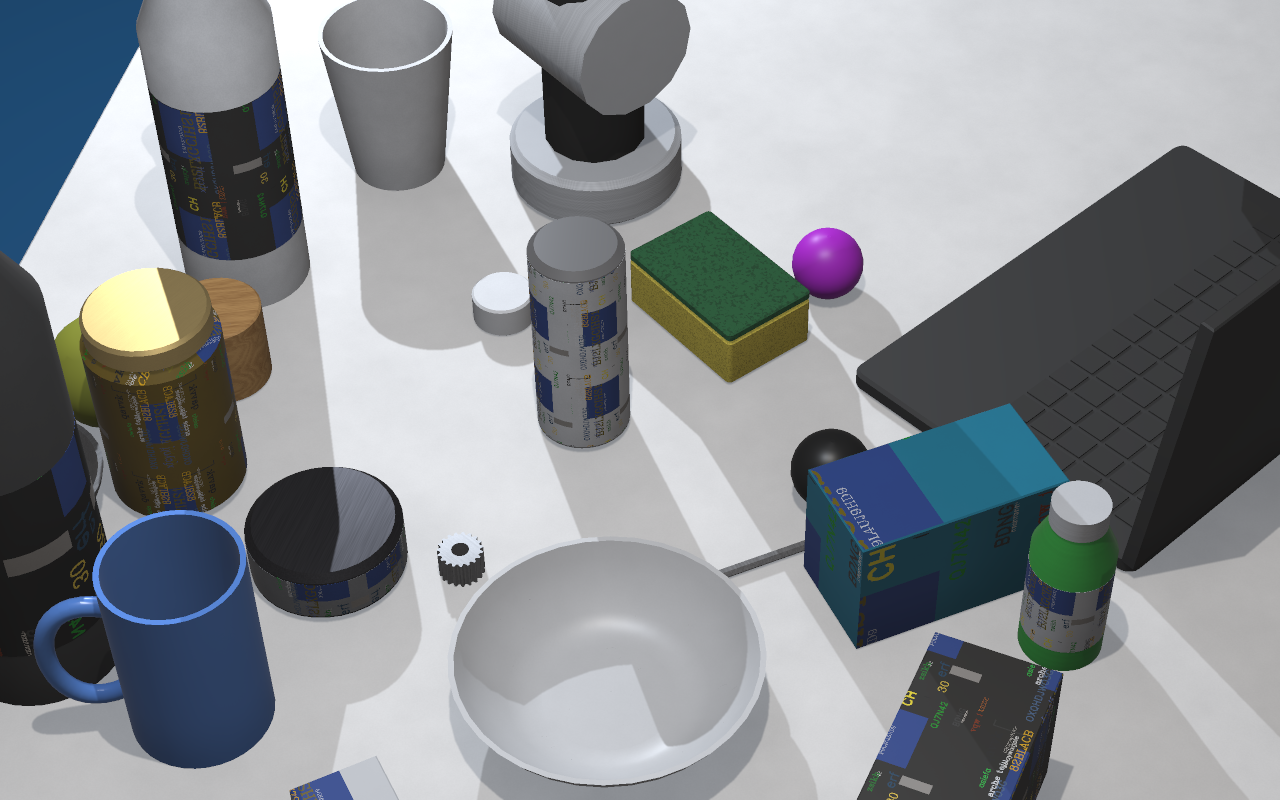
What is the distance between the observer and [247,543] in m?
1.273

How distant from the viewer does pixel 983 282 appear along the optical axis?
143.9 centimetres

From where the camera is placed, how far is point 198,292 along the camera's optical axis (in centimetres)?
127.0

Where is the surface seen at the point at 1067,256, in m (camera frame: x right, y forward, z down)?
(0.259, 1.454, -0.087)

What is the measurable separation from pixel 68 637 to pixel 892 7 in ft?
2.469

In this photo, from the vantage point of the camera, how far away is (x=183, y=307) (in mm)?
1262

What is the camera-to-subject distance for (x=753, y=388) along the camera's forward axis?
1.395 meters

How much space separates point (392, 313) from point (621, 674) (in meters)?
0.315

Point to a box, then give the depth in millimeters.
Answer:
(927, 523), 1213 millimeters

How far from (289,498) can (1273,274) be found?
0.524 meters

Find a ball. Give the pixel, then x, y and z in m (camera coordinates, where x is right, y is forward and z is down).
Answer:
(827,263), at (0.111, 1.418, -0.081)

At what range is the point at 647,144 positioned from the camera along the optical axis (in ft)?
4.926

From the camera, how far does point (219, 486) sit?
1.320 m

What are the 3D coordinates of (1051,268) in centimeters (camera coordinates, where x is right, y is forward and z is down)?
(24.8, 144.6, -7.9)

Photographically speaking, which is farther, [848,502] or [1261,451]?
[1261,451]

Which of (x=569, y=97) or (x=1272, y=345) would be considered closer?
(x=1272, y=345)

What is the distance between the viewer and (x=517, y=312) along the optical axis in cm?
141.9

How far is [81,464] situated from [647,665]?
0.305 meters

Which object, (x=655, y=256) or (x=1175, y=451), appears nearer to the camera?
(x=1175, y=451)
